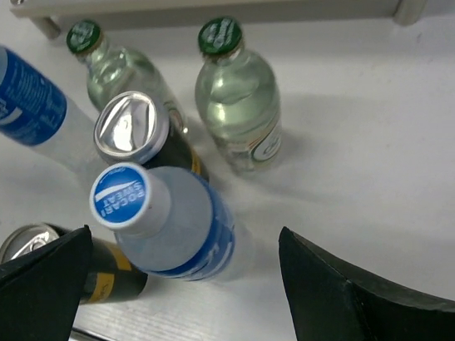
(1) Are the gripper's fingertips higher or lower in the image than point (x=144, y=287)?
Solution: higher
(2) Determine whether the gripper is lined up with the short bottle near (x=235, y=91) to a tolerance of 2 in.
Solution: yes
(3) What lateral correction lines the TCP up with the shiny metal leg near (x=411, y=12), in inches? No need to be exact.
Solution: 9 in to the right
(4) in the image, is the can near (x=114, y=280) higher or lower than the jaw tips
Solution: lower
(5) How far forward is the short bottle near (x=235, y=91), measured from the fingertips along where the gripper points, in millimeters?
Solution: 114 mm
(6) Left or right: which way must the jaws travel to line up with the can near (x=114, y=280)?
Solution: left
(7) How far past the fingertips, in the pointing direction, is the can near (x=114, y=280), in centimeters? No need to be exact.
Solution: 4 cm
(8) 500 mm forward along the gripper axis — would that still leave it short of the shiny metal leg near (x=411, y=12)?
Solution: no
